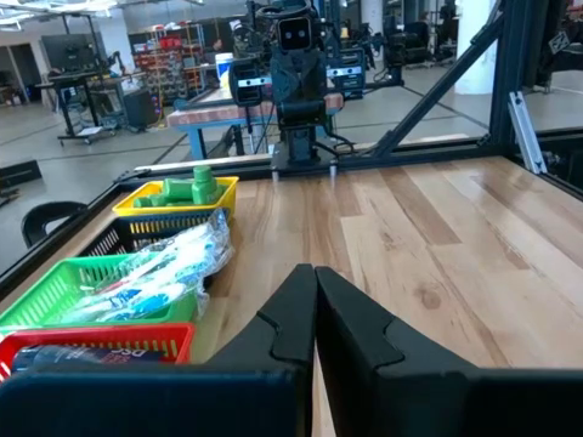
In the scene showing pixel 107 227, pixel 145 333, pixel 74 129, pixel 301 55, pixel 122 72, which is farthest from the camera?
pixel 74 129

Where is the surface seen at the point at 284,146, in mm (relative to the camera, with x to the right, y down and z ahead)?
(-15, -150, 820)

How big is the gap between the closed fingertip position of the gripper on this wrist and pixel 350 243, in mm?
392

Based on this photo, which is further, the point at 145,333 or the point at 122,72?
the point at 122,72

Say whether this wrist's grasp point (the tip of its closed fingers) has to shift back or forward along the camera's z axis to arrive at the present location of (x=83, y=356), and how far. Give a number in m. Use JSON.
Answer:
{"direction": "forward", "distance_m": 0.162}

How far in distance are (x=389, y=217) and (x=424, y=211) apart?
0.051m

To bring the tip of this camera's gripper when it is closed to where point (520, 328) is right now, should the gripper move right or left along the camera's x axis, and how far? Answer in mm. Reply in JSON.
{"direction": "right", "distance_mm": 184}

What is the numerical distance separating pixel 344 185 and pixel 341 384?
626 millimetres

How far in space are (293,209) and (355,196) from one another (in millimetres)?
104

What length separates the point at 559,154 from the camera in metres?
0.728

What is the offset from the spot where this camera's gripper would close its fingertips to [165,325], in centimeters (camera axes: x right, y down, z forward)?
(-9.7, 5.8, 17.2)

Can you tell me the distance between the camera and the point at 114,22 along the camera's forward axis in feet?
13.406

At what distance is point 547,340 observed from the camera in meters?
0.315

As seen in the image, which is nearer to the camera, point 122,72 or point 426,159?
point 426,159

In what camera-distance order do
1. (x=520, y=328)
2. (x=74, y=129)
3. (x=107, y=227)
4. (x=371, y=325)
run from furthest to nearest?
(x=74, y=129)
(x=107, y=227)
(x=520, y=328)
(x=371, y=325)

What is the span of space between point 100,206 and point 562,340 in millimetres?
683

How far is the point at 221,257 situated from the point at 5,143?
218.48 inches

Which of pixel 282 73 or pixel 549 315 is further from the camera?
pixel 282 73

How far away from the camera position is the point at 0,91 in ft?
14.513

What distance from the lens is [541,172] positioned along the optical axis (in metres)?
0.637

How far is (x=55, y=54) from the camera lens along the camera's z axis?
4.046 m

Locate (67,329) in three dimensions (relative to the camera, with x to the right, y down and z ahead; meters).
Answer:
(-0.172, 0.085, 0.293)

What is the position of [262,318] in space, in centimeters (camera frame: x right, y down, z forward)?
(-0.5, 1.9, 7.4)

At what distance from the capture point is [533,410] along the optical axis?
36 mm

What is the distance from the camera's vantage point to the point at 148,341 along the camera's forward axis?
284 millimetres

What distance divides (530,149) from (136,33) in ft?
14.534

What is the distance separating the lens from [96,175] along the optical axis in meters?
3.964
